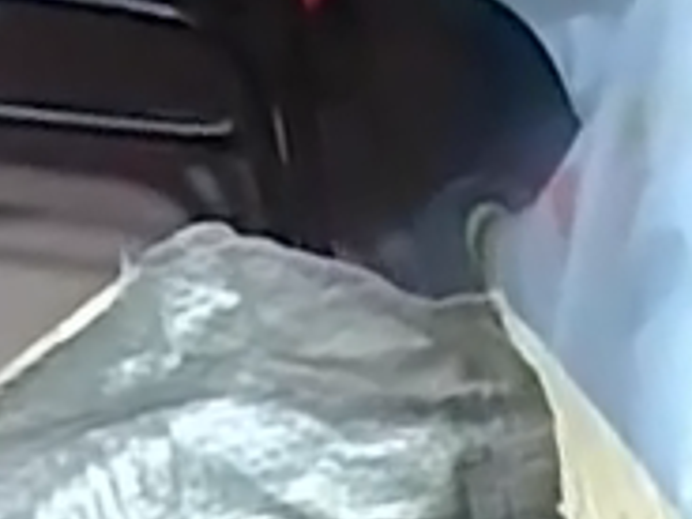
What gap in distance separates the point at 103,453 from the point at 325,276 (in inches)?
3.10

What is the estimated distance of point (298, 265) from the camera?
470mm

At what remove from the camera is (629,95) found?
2.092 feet

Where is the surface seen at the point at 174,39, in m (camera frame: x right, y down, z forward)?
(-0.083, -0.106, 1.020)

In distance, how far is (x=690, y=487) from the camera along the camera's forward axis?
491mm

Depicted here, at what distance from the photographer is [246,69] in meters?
1.046

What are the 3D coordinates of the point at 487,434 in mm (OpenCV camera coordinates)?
(34, 42, 502)

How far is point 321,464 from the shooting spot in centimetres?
51.8

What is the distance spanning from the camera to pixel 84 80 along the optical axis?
3.449 ft

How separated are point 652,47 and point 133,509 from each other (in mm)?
230

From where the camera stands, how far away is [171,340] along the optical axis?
492 mm

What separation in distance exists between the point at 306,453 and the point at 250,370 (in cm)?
2.8

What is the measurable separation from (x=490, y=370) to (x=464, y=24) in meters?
0.716

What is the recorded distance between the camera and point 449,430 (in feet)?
1.649

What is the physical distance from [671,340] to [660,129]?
0.289 ft

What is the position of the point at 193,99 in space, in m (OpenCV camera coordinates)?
(-0.077, -0.081, 1.066)

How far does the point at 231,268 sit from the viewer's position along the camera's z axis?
47.9 centimetres
